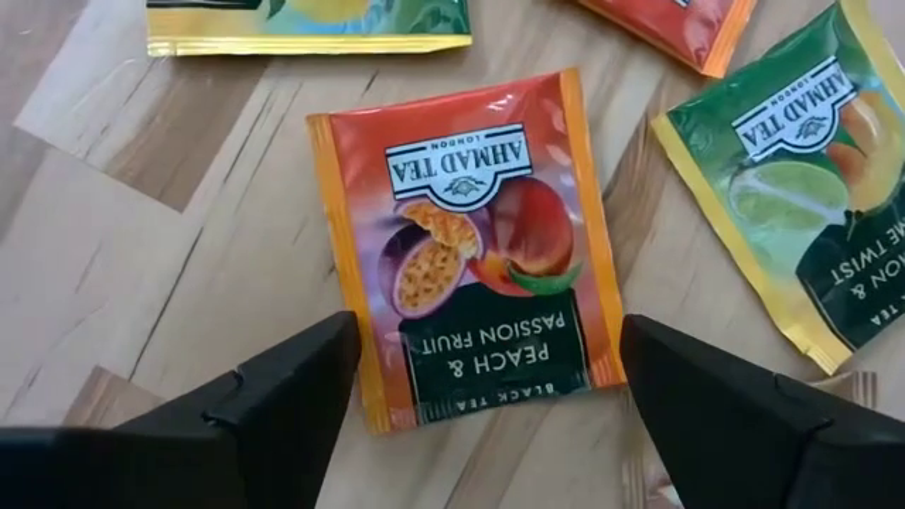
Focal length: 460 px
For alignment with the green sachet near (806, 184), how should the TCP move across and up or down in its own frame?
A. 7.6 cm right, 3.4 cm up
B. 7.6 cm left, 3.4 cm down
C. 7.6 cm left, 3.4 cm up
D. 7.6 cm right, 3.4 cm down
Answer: A
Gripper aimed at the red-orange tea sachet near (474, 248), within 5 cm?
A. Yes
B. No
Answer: A
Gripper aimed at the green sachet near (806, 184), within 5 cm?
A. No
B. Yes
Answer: A
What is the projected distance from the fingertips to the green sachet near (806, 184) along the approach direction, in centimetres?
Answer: 1.5 cm.
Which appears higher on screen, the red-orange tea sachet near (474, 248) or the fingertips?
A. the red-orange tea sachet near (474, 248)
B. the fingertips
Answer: A
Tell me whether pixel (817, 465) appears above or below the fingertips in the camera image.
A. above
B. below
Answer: B
